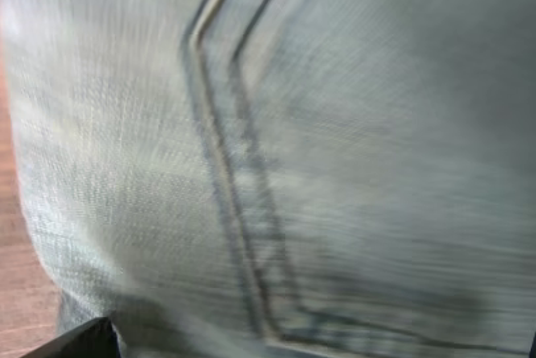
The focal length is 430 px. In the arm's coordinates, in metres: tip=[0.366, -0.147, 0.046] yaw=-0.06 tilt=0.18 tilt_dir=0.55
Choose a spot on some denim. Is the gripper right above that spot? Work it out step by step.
Denim: at (378, 153)
Spot straight below the gripper: (312, 282)
Offset right in the image ≈ 0.018 m
Offset up in the image ≈ 0.034 m
Image right, in the arm's axes = (cos(yaw), sin(yaw)) = (cos(-0.06), sin(-0.06)) = (0.998, -0.060)
Image up, in the arm's axes = (-sin(yaw), cos(yaw)) = (0.060, 0.998)
Move = offset right × image right + offset up × image up = 0.018 × (0.998, -0.060) + 0.034 × (0.060, 0.998) = (0.020, 0.033) m
New position = tip + move = (0.366, -0.147) + (0.020, 0.033) = (0.386, -0.114) m
Distance to move = √(0.020² + 0.033²) = 0.039 m
Lined up (within 0.02 m)? 0.039 ≥ 0.02, so no
